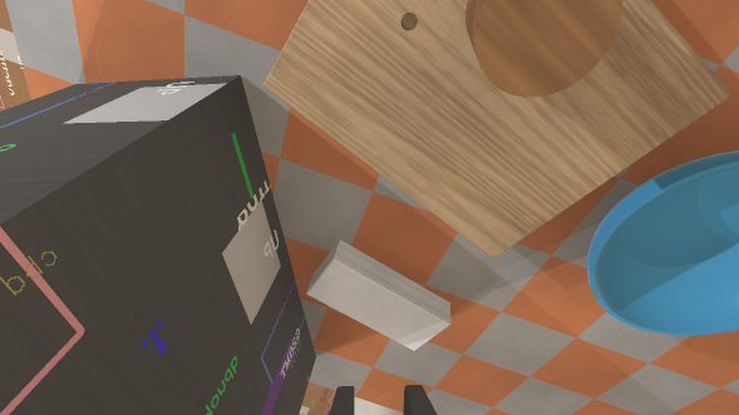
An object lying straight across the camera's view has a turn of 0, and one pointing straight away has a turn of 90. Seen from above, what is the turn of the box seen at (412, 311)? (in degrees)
32
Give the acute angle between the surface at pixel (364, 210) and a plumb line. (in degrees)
90
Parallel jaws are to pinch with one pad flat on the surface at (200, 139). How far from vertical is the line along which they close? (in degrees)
90
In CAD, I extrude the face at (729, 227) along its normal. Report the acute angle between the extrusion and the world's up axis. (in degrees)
0
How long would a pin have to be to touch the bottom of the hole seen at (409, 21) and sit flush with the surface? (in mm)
4
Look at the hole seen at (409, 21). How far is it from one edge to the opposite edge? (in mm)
5
